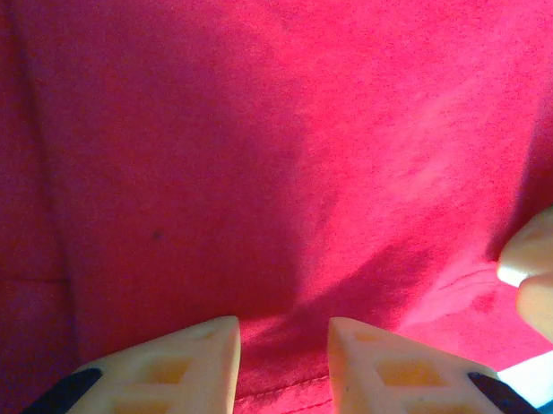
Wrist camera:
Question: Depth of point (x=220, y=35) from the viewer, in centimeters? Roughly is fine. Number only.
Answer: 7

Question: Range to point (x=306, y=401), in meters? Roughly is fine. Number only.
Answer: 0.12

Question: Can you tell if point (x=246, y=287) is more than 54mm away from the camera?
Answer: Yes.

